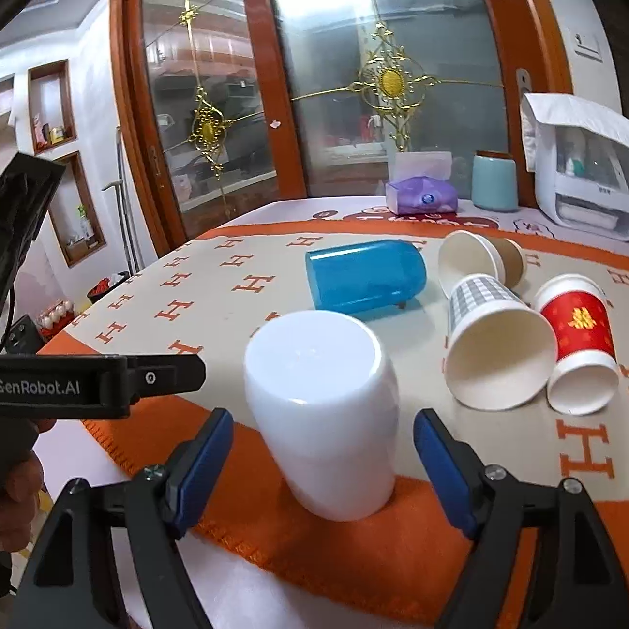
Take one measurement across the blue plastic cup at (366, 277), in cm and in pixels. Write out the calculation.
True size ≈ 6.0 cm
Opposite edges: (361, 243), (372, 308)
Size in pixels = sqrt((372 - 361)^2 + (308 - 243)^2) = 66 px
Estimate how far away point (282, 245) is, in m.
0.475
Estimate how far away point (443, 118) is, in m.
0.559
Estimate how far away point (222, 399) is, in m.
0.210
